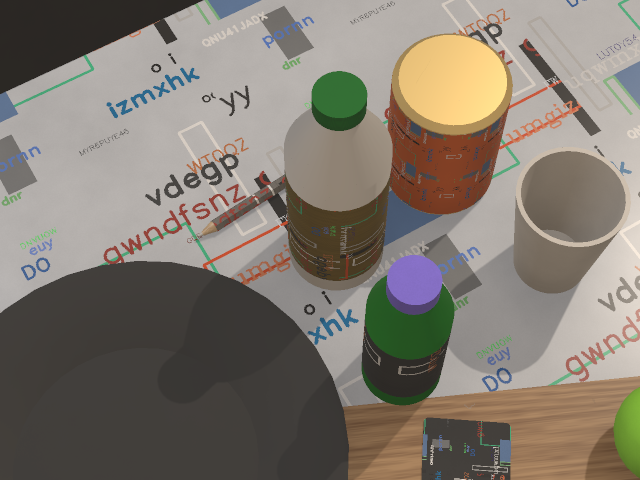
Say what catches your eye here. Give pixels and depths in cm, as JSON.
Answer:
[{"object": "cup", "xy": [568, 212], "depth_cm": 81.9}]

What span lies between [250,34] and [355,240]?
0.741 ft

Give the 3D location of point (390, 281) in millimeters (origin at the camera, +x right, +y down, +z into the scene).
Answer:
(38, 22, 682)

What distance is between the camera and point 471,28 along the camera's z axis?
91.9 centimetres

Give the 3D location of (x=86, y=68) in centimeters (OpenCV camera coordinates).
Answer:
(-16.7, -12.3, 90.4)

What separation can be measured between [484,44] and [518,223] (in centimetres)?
11.3

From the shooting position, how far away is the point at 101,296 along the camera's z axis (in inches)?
31.77

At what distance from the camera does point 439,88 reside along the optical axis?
0.764m

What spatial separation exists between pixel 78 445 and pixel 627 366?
347mm

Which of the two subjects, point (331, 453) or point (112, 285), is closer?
point (331, 453)

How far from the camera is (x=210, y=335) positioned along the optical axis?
80.0 centimetres

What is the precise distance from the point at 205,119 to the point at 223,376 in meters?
0.194

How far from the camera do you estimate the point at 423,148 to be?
77.6 centimetres

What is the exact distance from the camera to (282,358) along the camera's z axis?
788mm

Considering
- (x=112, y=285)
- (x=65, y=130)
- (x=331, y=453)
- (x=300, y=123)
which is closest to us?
(x=300, y=123)

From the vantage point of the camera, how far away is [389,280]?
2.238 ft

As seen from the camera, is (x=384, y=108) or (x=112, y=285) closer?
(x=112, y=285)

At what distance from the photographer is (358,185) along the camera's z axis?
2.324 ft
